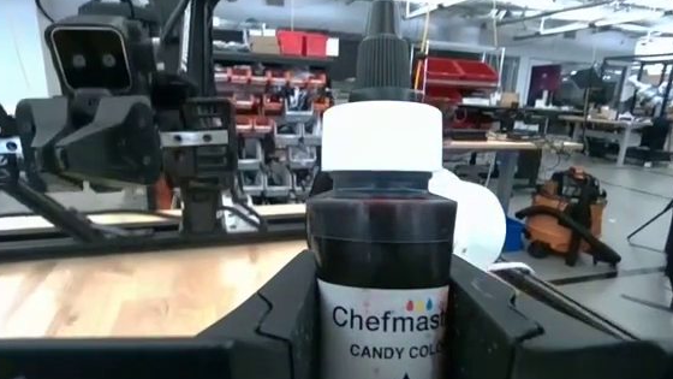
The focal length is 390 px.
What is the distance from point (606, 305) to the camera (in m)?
2.082

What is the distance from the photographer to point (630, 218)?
343.6 cm

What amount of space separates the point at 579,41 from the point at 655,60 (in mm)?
968

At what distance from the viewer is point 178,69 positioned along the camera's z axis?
0.421m

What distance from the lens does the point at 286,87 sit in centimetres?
212.2

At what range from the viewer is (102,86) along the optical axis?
0.893 ft

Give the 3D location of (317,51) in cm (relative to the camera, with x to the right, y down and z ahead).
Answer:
(-10.2, -75.2, 211.9)

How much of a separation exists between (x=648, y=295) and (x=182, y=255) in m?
2.651

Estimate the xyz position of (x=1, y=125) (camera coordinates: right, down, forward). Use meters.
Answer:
(-0.218, -0.042, 0.250)

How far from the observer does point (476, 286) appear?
0.256ft

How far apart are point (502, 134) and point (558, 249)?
0.918 m

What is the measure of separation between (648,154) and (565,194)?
3720mm

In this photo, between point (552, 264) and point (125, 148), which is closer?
point (125, 148)

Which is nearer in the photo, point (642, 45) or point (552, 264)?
point (552, 264)

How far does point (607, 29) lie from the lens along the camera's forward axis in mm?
5154

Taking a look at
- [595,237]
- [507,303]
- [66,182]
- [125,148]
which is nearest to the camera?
[507,303]

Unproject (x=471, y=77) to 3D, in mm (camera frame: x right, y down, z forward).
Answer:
(1365, -1130, 3931)

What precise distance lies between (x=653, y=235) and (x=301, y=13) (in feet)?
13.578

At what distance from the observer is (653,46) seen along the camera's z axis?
5141 mm

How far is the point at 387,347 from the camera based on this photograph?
0.076 m

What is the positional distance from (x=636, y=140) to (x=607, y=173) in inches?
26.59

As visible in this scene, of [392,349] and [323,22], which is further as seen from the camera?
[323,22]

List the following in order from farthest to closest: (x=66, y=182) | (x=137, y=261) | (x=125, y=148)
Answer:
(x=137, y=261)
(x=125, y=148)
(x=66, y=182)
